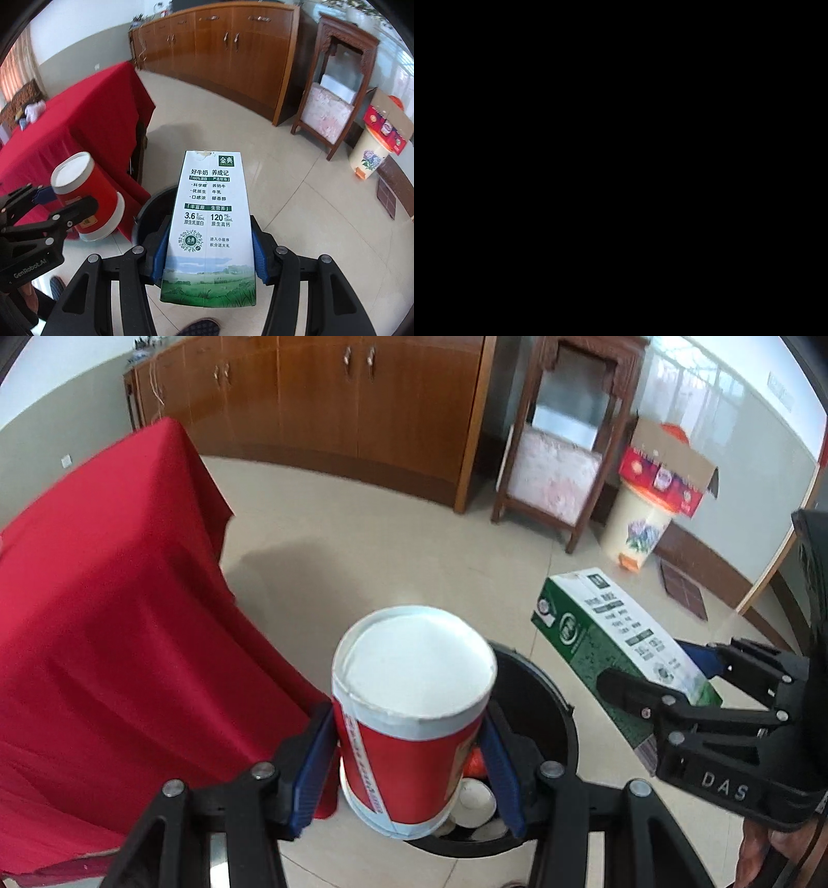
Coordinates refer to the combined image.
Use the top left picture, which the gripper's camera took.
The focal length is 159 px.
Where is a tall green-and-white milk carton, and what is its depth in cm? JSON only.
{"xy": [209, 220], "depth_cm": 10.1}
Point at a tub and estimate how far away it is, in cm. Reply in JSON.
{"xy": [100, 189], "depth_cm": 12.4}
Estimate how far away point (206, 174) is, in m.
0.13
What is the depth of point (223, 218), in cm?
10.2
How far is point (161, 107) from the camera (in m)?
1.04
